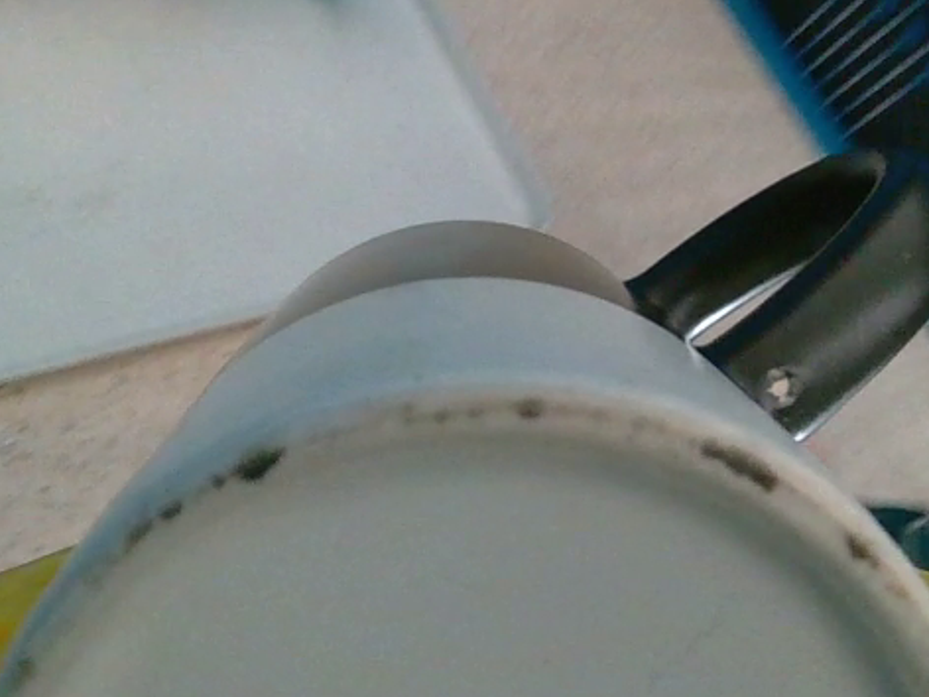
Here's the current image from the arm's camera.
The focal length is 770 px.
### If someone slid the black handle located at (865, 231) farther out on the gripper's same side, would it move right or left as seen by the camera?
Right.

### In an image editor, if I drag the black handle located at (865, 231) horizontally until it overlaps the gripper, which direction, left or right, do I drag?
Left.

